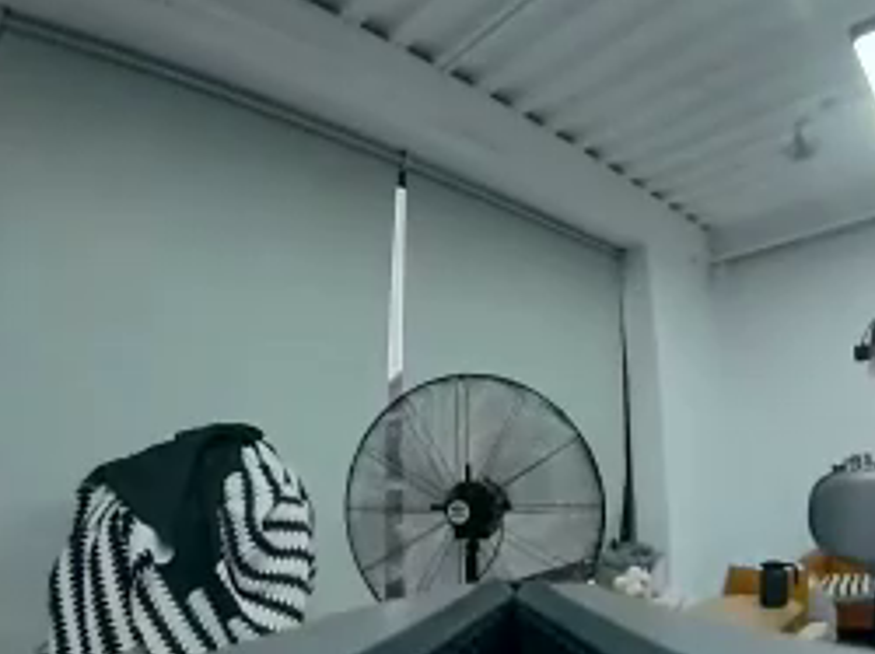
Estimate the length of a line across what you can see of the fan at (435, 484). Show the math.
Real span ≈ 69.5 cm
Edge pixels: (347, 495), (598, 466)
Apparent span = √((598 − 347)² + (495 − 466)²) = 253 px
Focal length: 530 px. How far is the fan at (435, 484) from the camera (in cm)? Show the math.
Depth = focal length × real span ÷ apparent span = 530 × 69.5 ÷ 253 = 145.6 cm
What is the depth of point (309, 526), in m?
1.21
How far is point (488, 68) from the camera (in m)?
2.22
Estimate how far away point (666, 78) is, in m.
2.24
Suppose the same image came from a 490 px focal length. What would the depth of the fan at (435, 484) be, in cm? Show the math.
Depth = focal length × real span ÷ apparent span = 490 × 69.5 ÷ 253 = 134.6 cm
